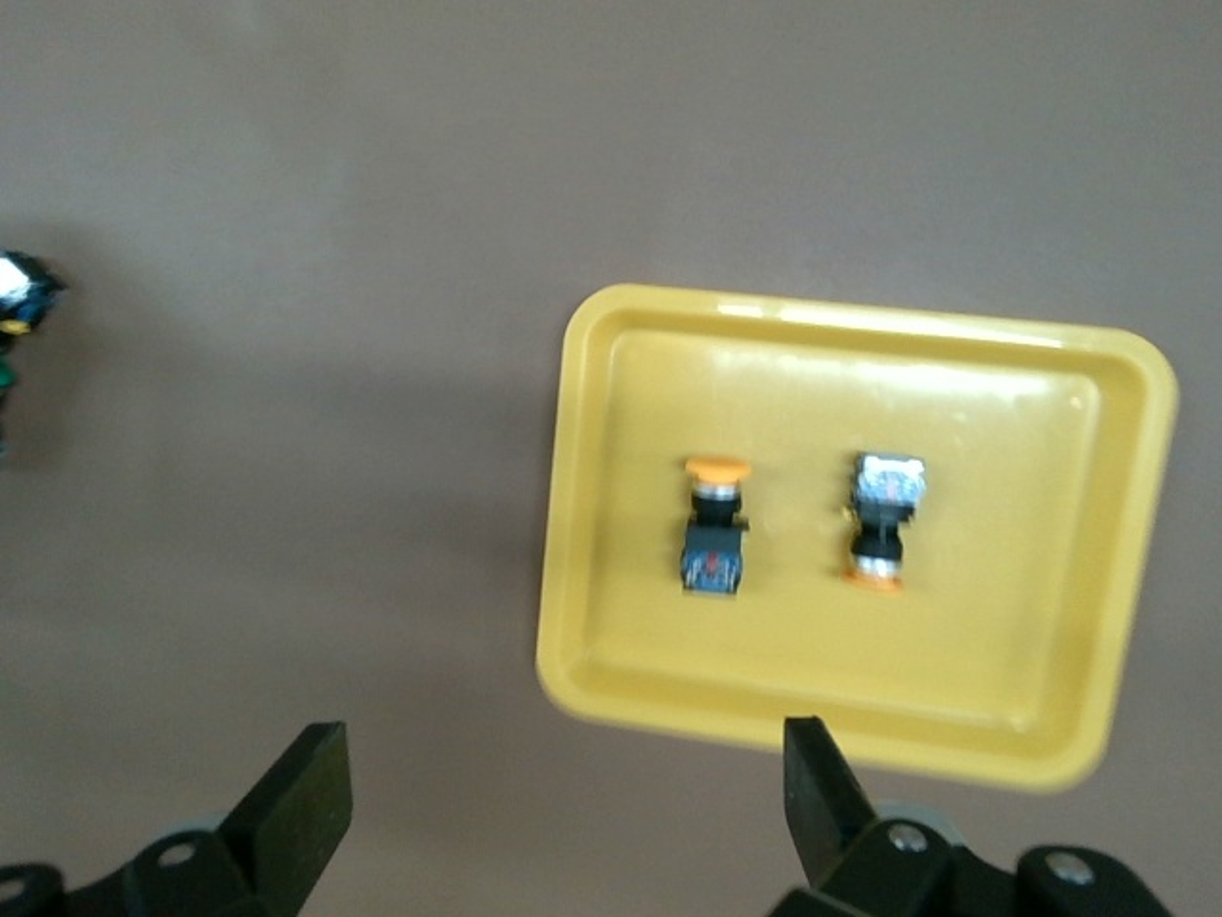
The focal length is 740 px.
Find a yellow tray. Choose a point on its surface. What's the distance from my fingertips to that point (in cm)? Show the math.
Where the fingertips would meet: pixel (566, 730), depth ~ 16.4 cm
Yellow tray: pixel (978, 673), depth ~ 44.8 cm
Forward = object depth - fingertip depth = 44.8 - 16.4 = 28.4 cm
Right of the fingertips ~ 23.2 cm
Down from the fingertips ~ 7.0 cm
Straight-line distance = sqrt(forward**2 + right**2 + down**2) = sqrt(28.4**2 + 23.2**2 + 7.0**2) = 37.3 cm
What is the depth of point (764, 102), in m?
0.424
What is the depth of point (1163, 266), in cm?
40.4
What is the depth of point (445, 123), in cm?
45.1
